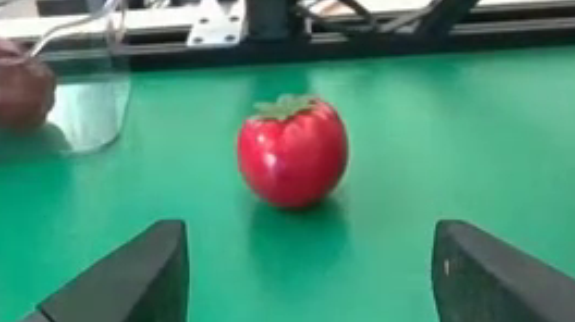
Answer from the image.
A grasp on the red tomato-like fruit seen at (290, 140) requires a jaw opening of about 6.5 cm.
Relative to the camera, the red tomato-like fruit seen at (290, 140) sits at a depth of 41.5 cm.
